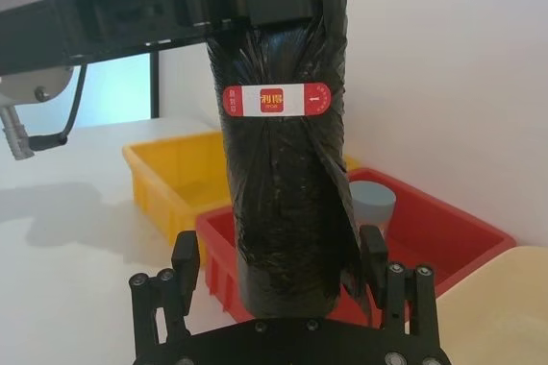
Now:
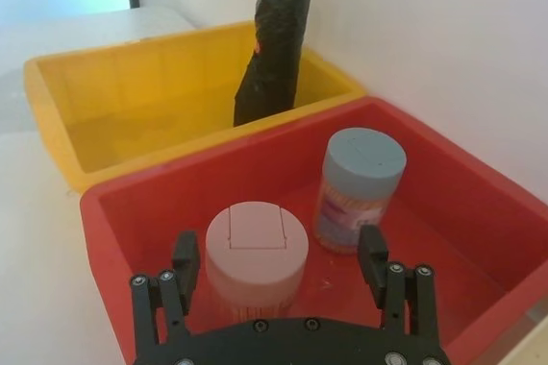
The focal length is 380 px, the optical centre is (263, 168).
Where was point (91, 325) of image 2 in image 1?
[193, 315]
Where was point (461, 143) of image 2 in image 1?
[428, 192]
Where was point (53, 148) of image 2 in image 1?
[162, 195]
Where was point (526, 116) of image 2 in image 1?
[463, 169]
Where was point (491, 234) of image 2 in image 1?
[457, 248]
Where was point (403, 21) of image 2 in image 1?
[380, 118]
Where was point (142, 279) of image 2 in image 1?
on the gripper
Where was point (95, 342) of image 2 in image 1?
[199, 325]
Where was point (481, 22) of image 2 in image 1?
[428, 116]
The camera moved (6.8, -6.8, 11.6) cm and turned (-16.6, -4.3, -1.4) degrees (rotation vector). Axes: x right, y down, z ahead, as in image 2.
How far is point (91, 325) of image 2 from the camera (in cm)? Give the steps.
In image 1: (193, 315)
Lens distortion: small
Corrected for the turn = (193, 315) rotated by (16.6, 4.3, 1.4) degrees = (224, 196)
Shift in x = 224 - 91 = 133 px
Pixels from centre = 224 - 263 = -39 px
Depth = (focal length · move right - pixels from centre · move ahead) / shift = (380 · 6.8 - (-39) · 11.6) / 133 = (2584 - (-452.4)) / 133 = 3036.4 / 133 = 22.8 cm
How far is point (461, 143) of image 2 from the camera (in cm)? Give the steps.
In image 1: (428, 192)
Lens distortion: small
Corrected for the turn = (428, 192) rotated by (16.6, 4.3, 1.4) degrees = (468, 84)
Shift in y = 84 - 143 = -59 px
Pixels from centre = 84 - 168 = -84 px
Depth = (focal length · move down - pixels from centre · move ahead) / shift = (380 · (-6.8) - (-84) · 11.6) / (-59) = (-2584 - (-974.4)) / (-59) = -1609.6 / (-59) = 27.3 cm
